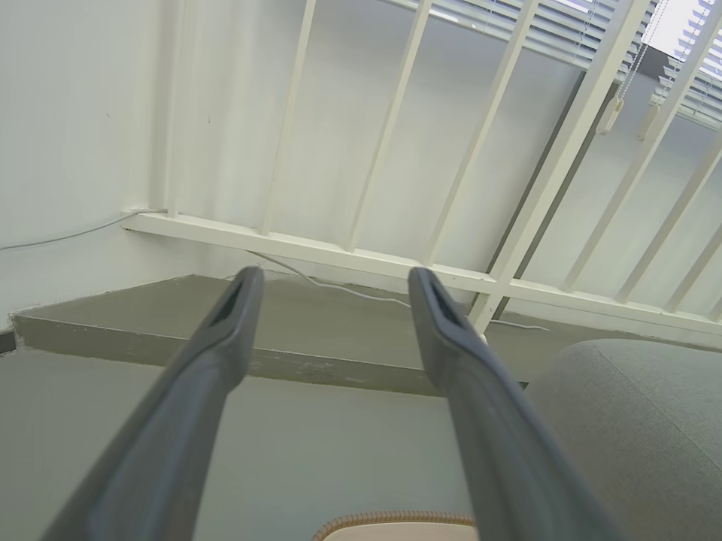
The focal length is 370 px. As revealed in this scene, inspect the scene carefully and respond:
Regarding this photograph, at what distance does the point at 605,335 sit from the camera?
1.244 meters

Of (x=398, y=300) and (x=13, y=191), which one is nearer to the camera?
(x=13, y=191)

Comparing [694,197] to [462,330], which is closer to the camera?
[462,330]

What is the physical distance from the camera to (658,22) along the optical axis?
78.2cm

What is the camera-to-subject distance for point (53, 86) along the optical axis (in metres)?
0.465

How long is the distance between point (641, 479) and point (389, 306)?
627mm

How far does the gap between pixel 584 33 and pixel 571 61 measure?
2.18 inches

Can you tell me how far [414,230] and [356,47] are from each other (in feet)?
1.643

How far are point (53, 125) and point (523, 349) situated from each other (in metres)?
1.125

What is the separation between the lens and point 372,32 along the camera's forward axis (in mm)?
819

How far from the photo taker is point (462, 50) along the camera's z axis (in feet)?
2.855

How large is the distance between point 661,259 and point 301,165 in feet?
3.316

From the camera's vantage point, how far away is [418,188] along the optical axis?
1020 mm

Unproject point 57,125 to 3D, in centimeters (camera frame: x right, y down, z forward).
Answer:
(-46.2, -22.2, 49.3)

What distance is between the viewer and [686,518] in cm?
42.1

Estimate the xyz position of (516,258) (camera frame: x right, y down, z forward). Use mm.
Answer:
(362, -28, 896)

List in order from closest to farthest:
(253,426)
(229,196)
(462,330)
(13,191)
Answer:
(462,330) → (13,191) → (253,426) → (229,196)

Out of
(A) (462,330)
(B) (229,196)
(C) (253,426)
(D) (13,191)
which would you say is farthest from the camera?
(B) (229,196)

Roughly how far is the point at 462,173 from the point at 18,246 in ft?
2.697

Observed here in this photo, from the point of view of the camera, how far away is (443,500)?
2.087ft

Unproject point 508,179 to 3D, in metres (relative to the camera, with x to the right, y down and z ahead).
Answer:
(0.408, -0.256, 1.055)

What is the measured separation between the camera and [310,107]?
2.853 feet

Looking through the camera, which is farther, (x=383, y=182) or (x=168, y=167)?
(x=383, y=182)
